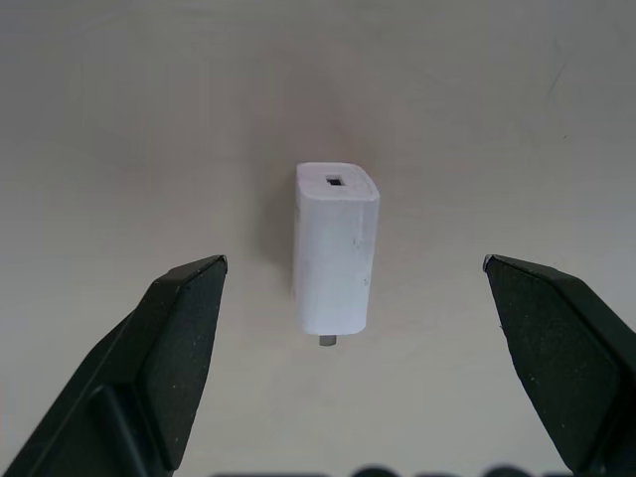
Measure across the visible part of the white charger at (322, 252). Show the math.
Actual size: about 2.6 cm
Endpoints: (294, 252), (374, 254)
Size in pixels = sqrt((374 - 294)^2 + (254 - 252)^2) = 80 px
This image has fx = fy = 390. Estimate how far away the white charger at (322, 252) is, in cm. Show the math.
Distance from the camera = focal length * actual size / size in pixels = 390 * 2.6 / 80 = 12.7 cm
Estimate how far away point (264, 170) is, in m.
0.143
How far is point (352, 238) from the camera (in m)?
0.121
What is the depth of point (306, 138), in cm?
13.9
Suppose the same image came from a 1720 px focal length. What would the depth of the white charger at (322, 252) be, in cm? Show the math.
Distance from the camera = focal length * actual size / size in pixels = 1720 * 2.6 / 80 = 55.9 cm
